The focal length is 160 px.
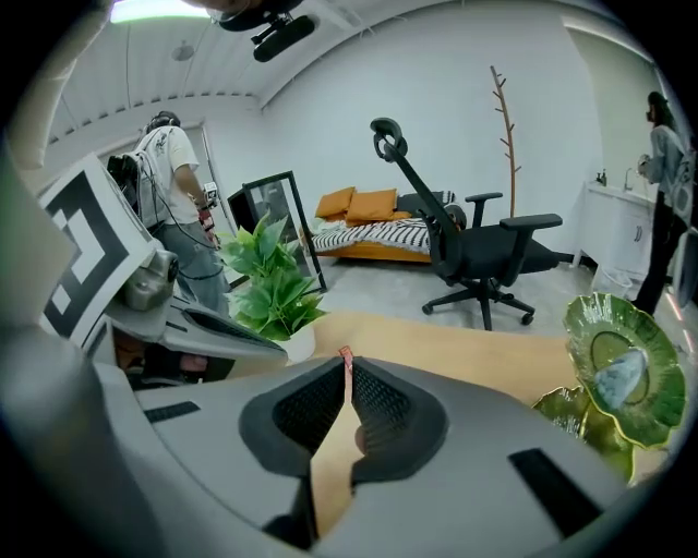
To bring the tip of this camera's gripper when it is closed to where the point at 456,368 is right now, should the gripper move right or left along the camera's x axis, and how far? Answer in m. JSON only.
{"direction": "right", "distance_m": 0.213}

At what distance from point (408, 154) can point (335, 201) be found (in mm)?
998

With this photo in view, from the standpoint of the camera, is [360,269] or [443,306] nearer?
[443,306]

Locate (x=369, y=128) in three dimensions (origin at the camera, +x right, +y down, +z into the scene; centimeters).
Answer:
(24.1, -163.5, 143.3)

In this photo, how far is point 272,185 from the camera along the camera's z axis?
3.523 ft

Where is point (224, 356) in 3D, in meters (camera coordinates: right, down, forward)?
(-0.076, 0.049, 0.081)

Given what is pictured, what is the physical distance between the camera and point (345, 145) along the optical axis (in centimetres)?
168.2

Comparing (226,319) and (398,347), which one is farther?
(398,347)

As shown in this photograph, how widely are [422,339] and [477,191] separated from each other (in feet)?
5.430

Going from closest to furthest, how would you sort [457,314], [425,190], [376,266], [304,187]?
[425,190], [457,314], [376,266], [304,187]

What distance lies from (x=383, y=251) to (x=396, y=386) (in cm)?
141.3

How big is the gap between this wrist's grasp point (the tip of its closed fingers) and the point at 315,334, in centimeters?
34.4

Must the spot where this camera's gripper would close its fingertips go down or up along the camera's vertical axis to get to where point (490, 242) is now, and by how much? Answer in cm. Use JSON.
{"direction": "up", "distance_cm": 22.5}

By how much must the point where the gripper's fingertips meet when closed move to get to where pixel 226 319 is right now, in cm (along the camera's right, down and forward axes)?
(-10.3, -1.4, 2.1)

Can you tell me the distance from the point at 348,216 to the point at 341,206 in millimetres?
162

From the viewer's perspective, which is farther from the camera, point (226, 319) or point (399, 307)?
point (399, 307)

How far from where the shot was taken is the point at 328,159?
188.8 cm

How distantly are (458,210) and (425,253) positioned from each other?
1.311ft

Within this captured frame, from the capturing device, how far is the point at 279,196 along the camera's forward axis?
1134mm

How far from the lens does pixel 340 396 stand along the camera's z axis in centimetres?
9.3

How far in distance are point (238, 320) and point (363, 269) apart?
61.27 inches

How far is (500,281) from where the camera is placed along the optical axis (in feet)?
1.789

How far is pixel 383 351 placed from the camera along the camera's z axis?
335 mm

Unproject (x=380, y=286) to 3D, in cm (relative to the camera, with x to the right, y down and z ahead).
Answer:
(28.4, 8.0, 140.0)

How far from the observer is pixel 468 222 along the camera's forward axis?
139.4 centimetres

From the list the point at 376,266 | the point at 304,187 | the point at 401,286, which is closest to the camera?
the point at 401,286

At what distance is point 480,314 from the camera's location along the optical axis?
2.734ft
